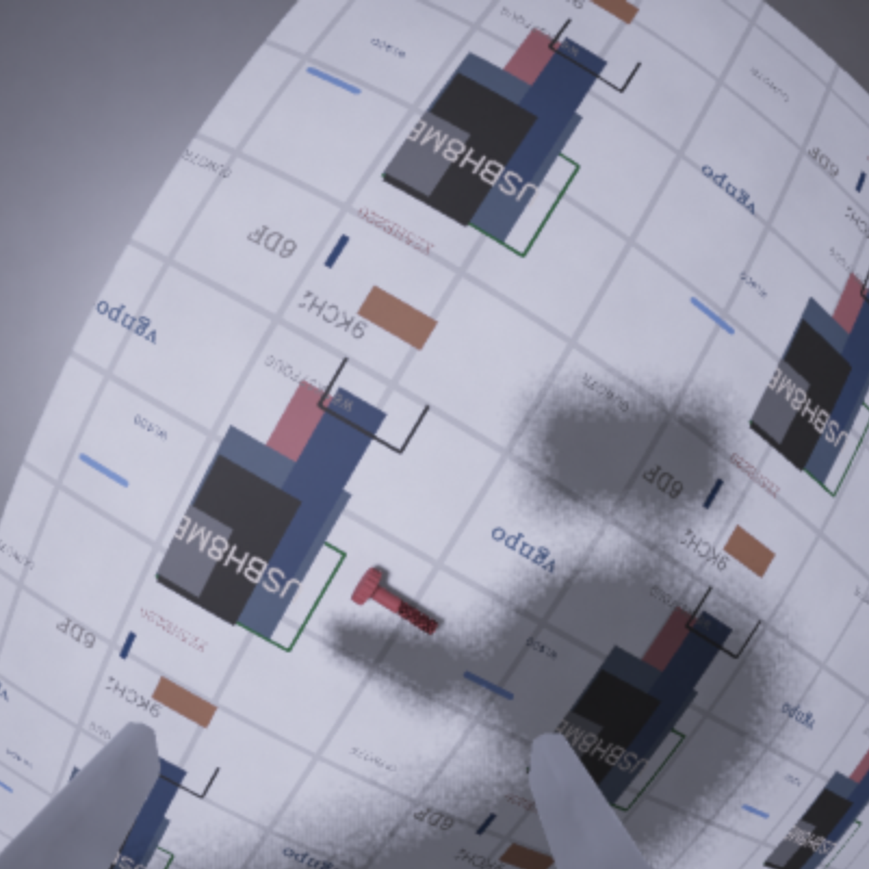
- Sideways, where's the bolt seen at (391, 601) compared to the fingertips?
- 1.1 centimeters to the right.
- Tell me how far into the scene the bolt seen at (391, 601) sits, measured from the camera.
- ~22.2 centimeters.
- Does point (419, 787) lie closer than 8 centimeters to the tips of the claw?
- No.
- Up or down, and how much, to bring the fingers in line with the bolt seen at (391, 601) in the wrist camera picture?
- 0.6 centimeters up.
